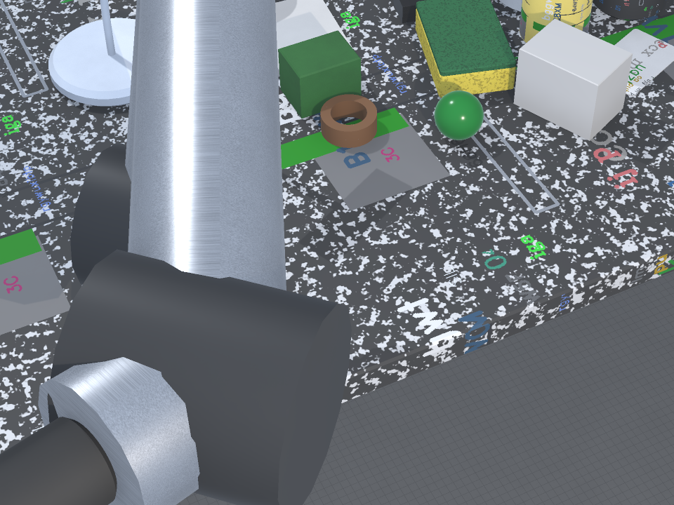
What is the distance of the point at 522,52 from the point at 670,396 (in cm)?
77.8

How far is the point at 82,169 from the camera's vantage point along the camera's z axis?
1.164 metres

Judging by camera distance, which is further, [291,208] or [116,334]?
[291,208]

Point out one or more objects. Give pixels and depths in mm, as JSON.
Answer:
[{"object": "block", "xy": [318, 71], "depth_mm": 1174}]

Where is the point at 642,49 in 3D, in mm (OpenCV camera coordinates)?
(285, -190, 1262)

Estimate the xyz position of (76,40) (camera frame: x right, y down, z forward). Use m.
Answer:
(-0.242, -0.198, 1.259)

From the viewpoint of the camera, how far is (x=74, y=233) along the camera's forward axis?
36.57 inches

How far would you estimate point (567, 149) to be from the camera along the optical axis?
3.840 feet

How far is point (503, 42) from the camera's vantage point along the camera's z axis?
122.2cm

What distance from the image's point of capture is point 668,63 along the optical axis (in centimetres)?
124.7

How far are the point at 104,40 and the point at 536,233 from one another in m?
0.448

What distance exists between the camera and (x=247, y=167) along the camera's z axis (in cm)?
70.4

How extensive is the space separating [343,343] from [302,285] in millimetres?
394

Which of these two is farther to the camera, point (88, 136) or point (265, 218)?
point (88, 136)

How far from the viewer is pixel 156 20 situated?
0.771 meters

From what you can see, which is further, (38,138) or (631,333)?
(631,333)

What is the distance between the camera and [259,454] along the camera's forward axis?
0.606m

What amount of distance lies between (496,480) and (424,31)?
0.685m
